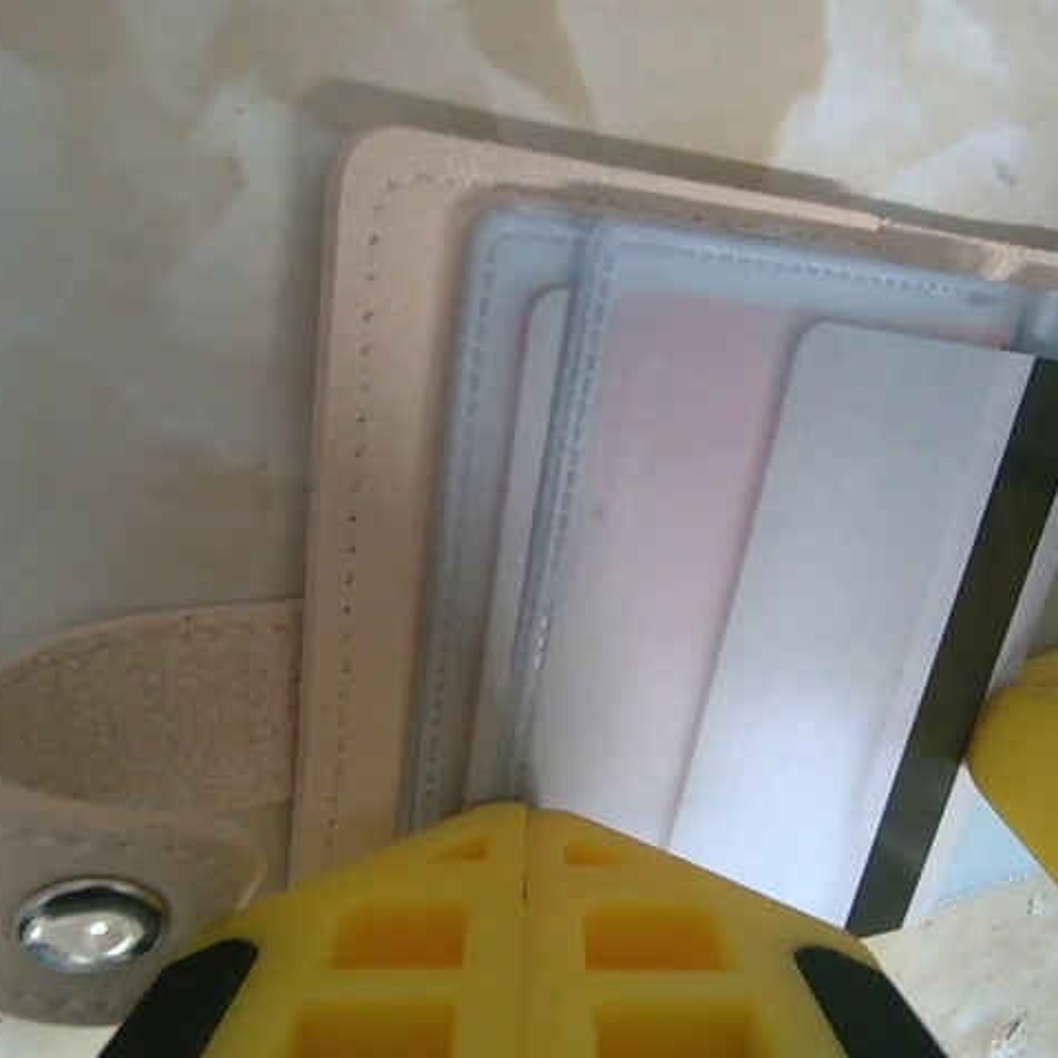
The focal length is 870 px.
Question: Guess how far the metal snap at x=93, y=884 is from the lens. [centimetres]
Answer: 6.3 cm

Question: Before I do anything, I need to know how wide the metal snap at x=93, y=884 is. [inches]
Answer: 0.4 in

